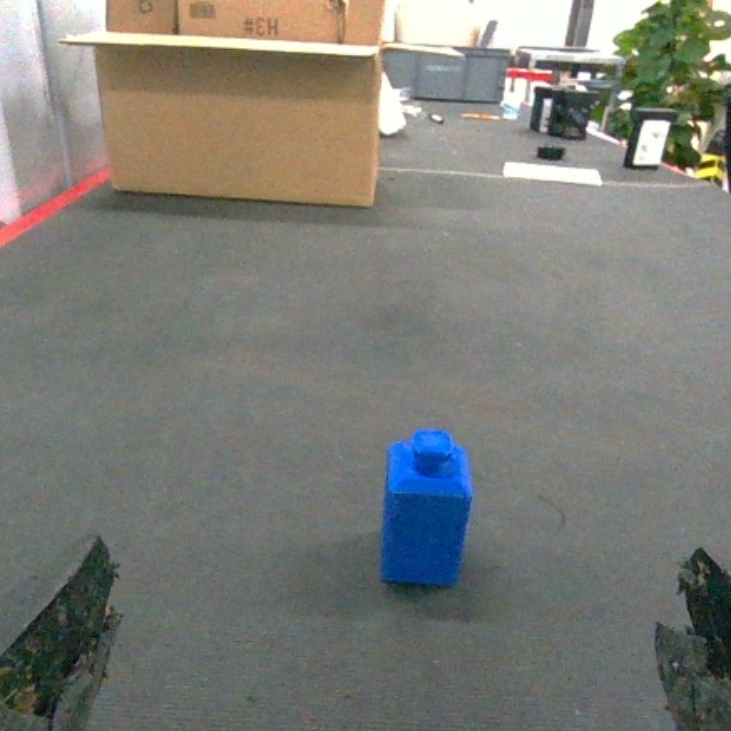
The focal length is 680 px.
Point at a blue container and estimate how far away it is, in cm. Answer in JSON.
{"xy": [429, 484], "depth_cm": 36.8}
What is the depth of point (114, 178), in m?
1.153
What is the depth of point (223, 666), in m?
0.350
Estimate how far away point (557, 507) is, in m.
0.471
